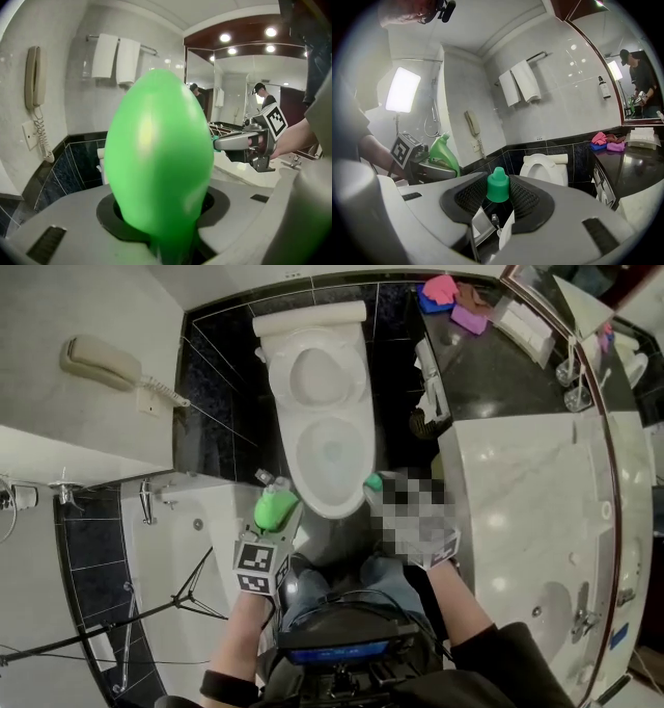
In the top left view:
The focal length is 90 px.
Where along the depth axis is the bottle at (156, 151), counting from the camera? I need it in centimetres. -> 4.9 centimetres
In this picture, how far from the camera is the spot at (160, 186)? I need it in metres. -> 0.048 metres
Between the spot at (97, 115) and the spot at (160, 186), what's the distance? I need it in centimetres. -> 73.9 centimetres
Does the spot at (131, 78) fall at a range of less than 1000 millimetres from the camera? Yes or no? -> yes
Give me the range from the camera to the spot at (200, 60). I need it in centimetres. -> 107.3 centimetres
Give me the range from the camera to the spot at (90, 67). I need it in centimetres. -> 40.8 centimetres
